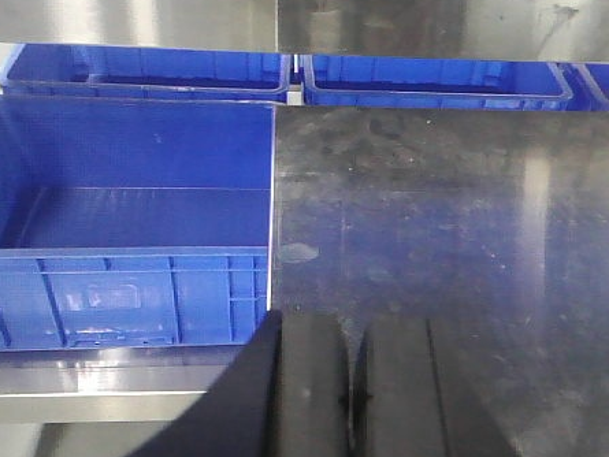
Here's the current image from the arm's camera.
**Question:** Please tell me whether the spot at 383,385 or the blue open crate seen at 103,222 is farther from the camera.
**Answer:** blue open crate seen at 103,222

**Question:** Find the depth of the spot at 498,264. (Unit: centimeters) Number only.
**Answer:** 40.6

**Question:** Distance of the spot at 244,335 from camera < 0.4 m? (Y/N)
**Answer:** N.

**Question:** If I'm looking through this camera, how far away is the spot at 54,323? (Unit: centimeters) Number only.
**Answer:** 81.6

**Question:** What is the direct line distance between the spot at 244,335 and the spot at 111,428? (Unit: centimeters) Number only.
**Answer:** 52.4

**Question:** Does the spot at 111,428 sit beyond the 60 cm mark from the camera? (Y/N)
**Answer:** Y.

